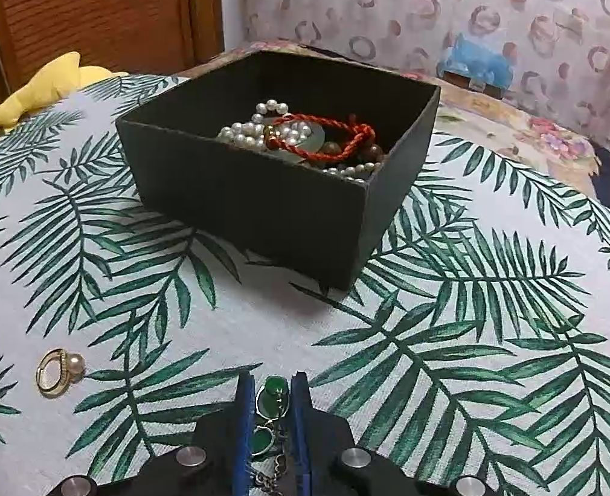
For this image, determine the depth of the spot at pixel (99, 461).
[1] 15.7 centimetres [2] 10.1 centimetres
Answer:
2
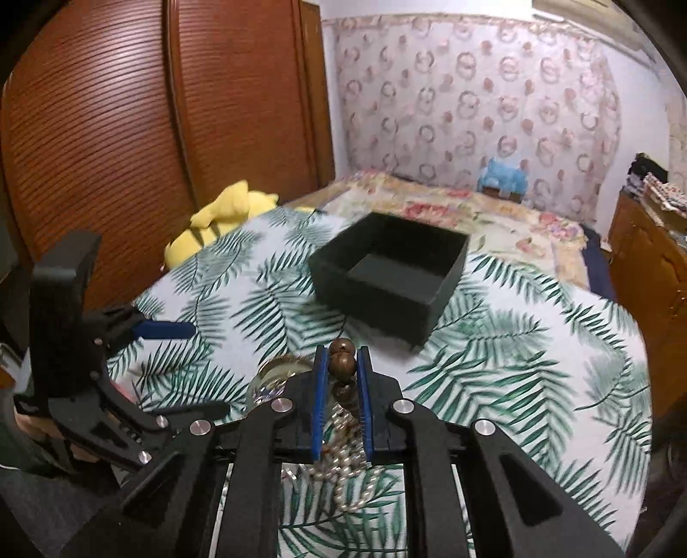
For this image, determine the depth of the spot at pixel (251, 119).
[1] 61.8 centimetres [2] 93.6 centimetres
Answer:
2
